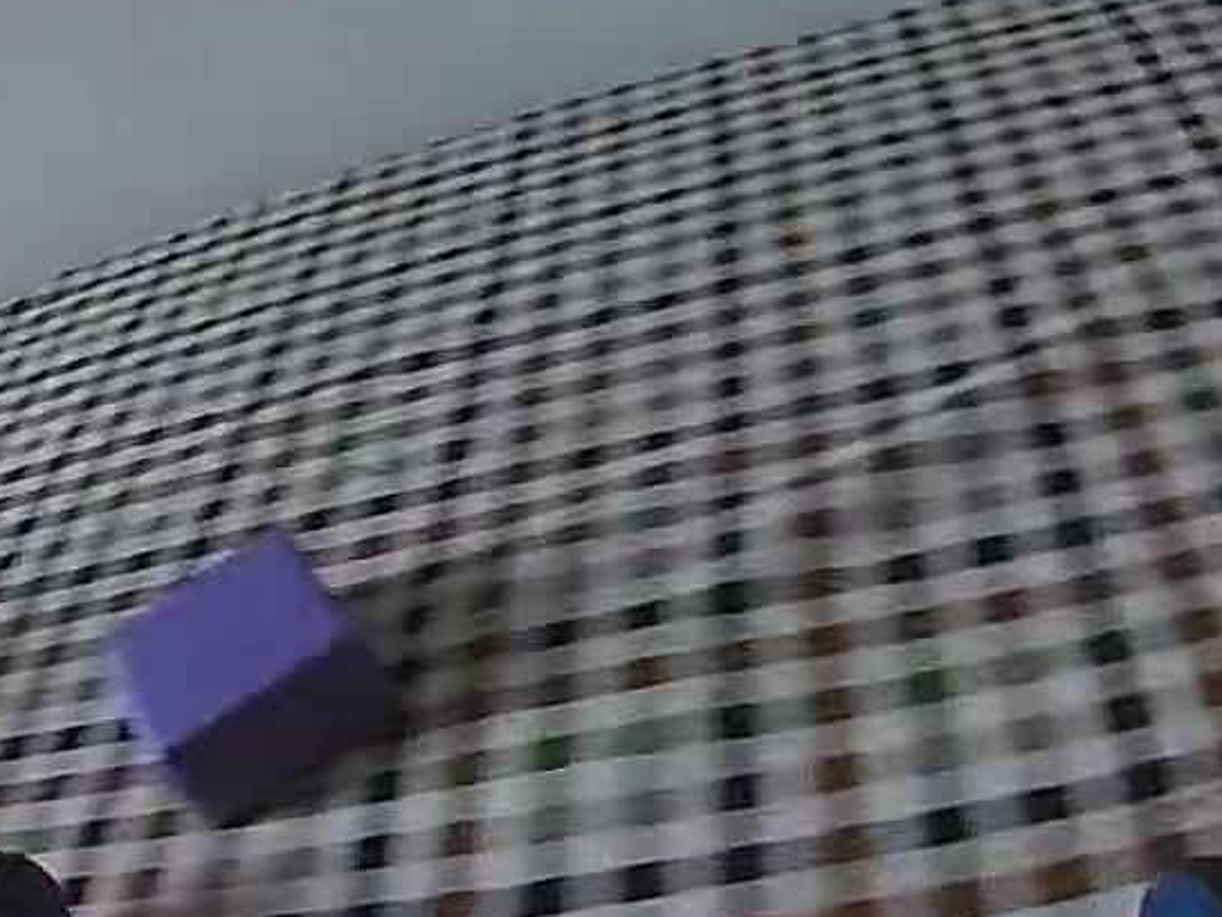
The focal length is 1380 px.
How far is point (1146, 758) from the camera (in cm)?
16.6
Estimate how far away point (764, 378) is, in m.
0.255
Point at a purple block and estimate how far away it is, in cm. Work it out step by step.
Pixel: (250, 679)
Edge pixels: (144, 743), (347, 618)
Apparent size = √((347 − 144)² + (743 − 618)²) = 238 px
Actual size ≈ 3.7 cm
Distance = focal length × actual size ÷ apparent size = 1380 × 3.7 ÷ 238 = 21.5 cm
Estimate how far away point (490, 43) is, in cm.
38.1
